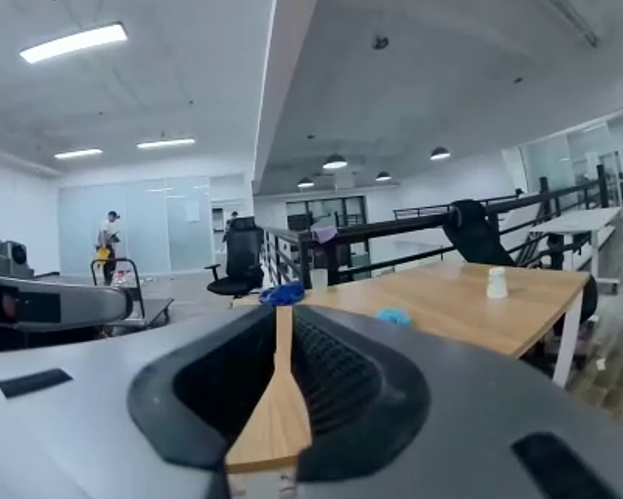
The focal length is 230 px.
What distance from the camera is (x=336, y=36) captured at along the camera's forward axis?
2299 mm

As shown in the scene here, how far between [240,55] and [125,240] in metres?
4.857

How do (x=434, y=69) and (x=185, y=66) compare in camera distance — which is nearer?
(x=185, y=66)

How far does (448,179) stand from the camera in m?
5.673

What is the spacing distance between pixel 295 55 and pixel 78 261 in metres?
6.639

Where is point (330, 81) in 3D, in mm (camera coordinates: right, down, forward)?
(395, -2819, 3352)

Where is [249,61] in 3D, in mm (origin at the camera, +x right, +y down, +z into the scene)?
(-933, -2920, 2826)

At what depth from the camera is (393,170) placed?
236.25 inches

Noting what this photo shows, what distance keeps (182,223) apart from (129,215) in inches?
53.54

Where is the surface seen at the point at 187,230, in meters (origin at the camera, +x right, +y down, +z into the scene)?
(-2.924, -0.345, 5.101)

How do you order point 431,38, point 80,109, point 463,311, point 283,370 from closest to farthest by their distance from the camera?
point 283,370
point 463,311
point 431,38
point 80,109

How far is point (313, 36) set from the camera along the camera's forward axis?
226.1cm

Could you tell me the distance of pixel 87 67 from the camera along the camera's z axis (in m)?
1.882

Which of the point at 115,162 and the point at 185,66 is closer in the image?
the point at 185,66

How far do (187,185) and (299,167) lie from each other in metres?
2.853

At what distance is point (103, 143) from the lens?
4.137 m

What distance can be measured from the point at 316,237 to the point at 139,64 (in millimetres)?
3873

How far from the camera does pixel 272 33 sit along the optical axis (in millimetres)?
929

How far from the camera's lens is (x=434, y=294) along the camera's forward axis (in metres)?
0.875

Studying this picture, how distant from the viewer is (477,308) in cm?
68.8

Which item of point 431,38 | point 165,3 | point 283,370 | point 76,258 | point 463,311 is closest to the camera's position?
point 283,370

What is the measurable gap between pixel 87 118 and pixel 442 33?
693.5 centimetres

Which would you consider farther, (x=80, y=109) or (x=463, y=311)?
(x=80, y=109)
